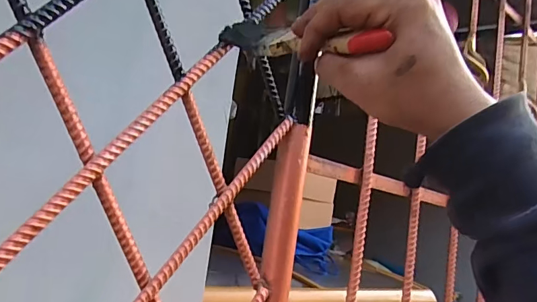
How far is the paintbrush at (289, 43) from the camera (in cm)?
31.8
